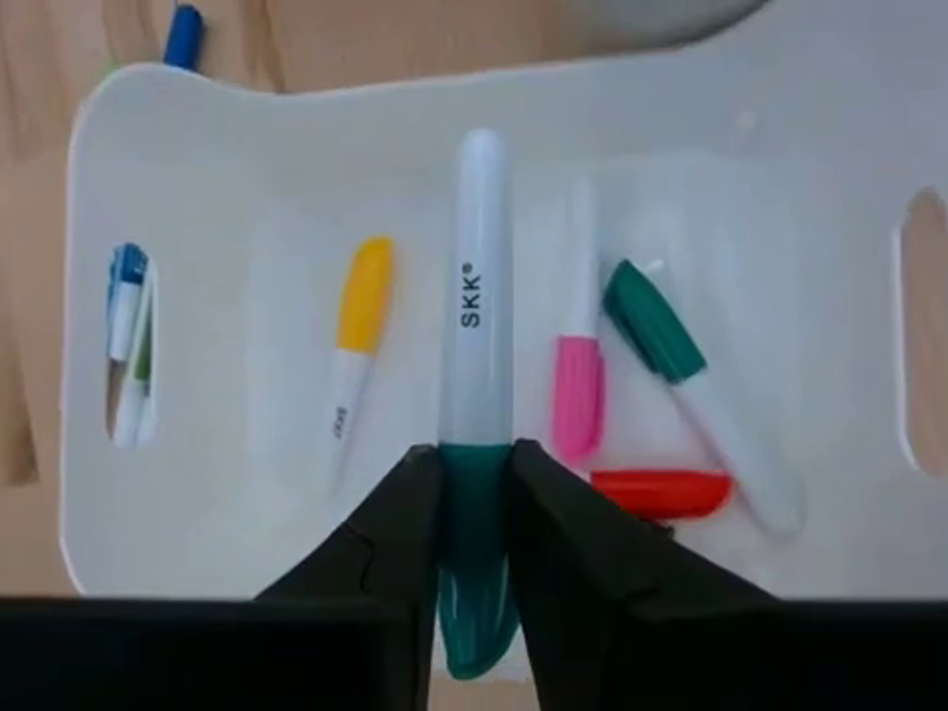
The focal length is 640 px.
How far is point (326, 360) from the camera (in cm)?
23.0
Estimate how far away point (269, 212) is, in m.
0.23
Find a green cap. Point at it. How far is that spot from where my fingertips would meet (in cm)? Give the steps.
Where the fingertips would meet: pixel (463, 469), depth ≈ 10.9 cm
Green cap: pixel (638, 309), depth ≈ 19.0 cm
Ahead = object depth - fingertip depth = 19.0 - 10.9 = 8.1 cm
Right of the fingertips ≈ 6.0 cm
Down from the fingertips ≈ -3.4 cm
Straight-line distance = √(ahead² + right² + down²) = √(8.1² + 6.0² + (-3.4)²) = 10.6 cm
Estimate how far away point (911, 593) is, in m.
0.17
